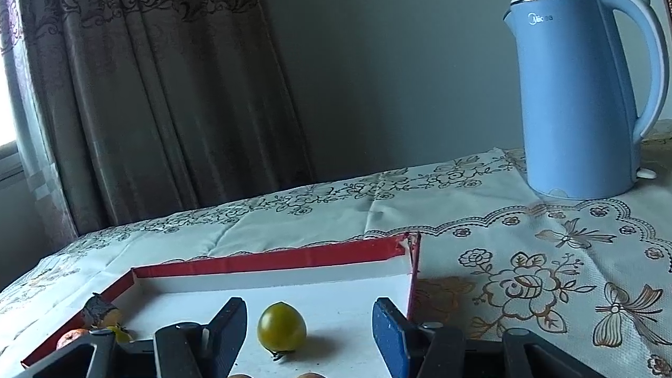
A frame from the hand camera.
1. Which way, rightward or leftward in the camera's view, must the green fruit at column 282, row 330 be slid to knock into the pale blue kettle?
rightward
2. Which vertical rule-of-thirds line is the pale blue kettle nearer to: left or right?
right
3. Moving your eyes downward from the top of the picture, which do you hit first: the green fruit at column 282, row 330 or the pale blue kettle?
the pale blue kettle
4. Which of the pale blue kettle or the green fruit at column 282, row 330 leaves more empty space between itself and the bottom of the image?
the pale blue kettle
